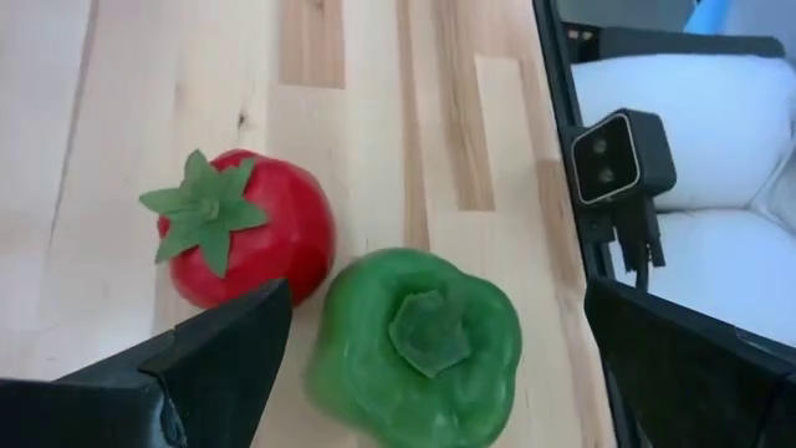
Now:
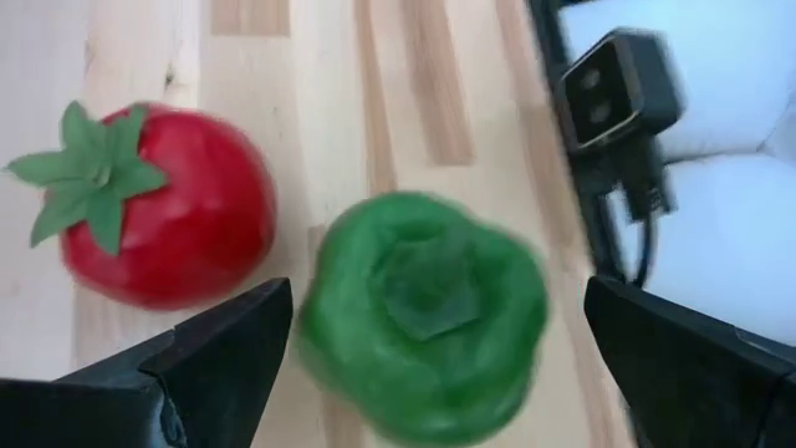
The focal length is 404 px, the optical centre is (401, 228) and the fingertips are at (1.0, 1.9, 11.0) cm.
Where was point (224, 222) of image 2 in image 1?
[300, 252]
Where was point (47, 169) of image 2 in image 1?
[170, 203]
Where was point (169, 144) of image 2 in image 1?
[266, 189]
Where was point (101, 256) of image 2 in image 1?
[207, 276]
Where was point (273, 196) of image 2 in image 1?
[334, 232]
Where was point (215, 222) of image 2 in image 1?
[294, 252]
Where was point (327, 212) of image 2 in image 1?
[367, 246]
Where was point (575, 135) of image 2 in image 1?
[580, 193]
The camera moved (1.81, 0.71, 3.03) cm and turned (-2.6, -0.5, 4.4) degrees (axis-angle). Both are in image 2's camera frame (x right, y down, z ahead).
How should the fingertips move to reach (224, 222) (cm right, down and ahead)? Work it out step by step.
In image 1: (300, 252)
Lens distortion: small
With the camera's turn undone = (300, 252) rotated by (2.6, 0.5, -4.4) degrees = (305, 241)
Parallax in x = 305 - 224 = 81 px
Pixels from centre = 305 - 401 = -96 px
Depth = (focal length · move right - pixels from centre · move ahead) / parallax = (404 · 1.81 - (-96) · 3.03) / 81 = (731.24 - (-290.88)) / 81 = 1022.12 / 81 = 12.6 cm
Right of the camera = (x - centre x) · depth / focal length = (224 - 401) · 12.6 / 404 = -5.5 cm
Down from the camera = (y - centre y) · depth / focal length = (222 - 228) · 12.6 / 404 = -0.2 cm
Offset = (right, down, depth) - fingertips = (-5.5, -0.2, 12.6) - (1.0, 1.9, 11.0) = (-6.5, -2.1, 1.6) cm
If I closed now, would that point be between the fingertips? no
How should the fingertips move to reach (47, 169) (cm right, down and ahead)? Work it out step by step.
In image 1: (170, 203)
Lens distortion: small
With the camera's turn undone = (170, 203) rotated by (2.6, 0.5, -4.4) degrees = (172, 202)
Parallax in x = 172 - 47 = 125 px
Pixels from centre = 172 - 401 = -229 px
Depth = (focal length · move right - pixels from centre · move ahead) / parallax = (404 · 1.81 - (-229) · 3.03) / 125 = (731.24 - (-693.87)) / 125 = 1425.11 / 125 = 11.4 cm
Right of the camera = (x - centre x) · depth / focal length = (47 - 401) · 11.4 / 404 = -10.0 cm
Down from the camera = (y - centre y) · depth / focal length = (169 - 228) · 11.4 / 404 = -1.7 cm
Offset = (right, down, depth) - fingertips = (-10.0, -1.7, 11.4) - (1.0, 1.9, 11.0) = (-11.0, -3.6, 0.4) cm
If I closed now, would that point be between the fingertips? no
